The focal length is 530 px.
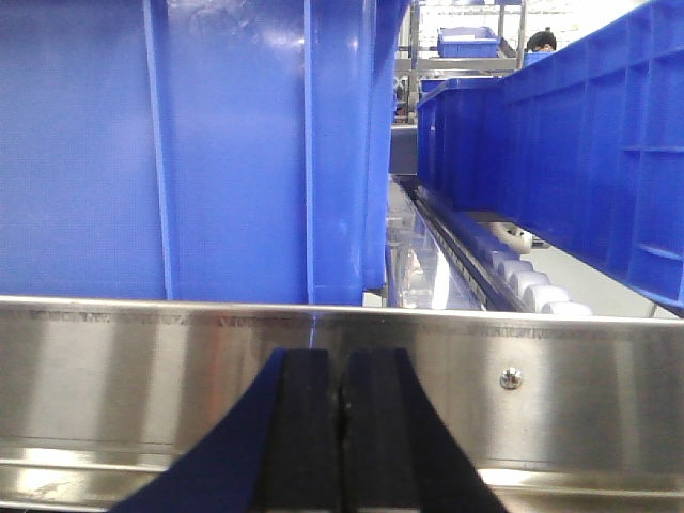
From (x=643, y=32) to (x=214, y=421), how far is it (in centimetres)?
30.4

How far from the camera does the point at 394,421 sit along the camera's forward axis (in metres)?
0.084

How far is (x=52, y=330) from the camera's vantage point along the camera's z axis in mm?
233

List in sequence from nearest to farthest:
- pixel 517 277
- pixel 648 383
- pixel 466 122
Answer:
pixel 648 383
pixel 517 277
pixel 466 122

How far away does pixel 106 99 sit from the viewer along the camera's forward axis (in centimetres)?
23.3

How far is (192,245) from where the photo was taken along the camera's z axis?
0.248m

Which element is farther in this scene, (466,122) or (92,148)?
(466,122)

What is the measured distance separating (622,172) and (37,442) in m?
0.354

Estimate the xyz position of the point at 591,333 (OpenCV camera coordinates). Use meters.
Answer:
(0.107, 0.041, 0.217)

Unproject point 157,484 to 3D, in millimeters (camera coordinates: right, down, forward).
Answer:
(-22, 32, 68)

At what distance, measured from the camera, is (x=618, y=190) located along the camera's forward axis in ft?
1.118

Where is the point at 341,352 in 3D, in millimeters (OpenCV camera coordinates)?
(5, 52, 229)

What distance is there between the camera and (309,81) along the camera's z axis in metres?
0.226

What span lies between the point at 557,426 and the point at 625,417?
2.8 cm

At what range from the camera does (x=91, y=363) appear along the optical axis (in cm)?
23.3

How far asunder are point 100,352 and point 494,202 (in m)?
0.510

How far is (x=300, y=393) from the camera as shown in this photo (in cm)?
9.3

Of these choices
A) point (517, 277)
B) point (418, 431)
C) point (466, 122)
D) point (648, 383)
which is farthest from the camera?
point (466, 122)

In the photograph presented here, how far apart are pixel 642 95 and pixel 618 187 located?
2.38 inches

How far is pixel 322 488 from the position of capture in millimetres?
70

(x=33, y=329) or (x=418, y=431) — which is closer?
(x=418, y=431)

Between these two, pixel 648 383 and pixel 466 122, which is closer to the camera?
pixel 648 383

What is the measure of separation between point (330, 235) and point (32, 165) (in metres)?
0.140
